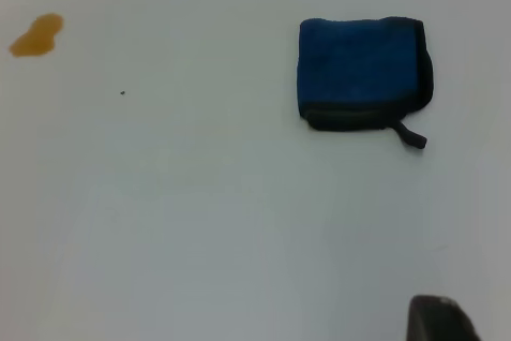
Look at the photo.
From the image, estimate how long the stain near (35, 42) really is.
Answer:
2.2 inches
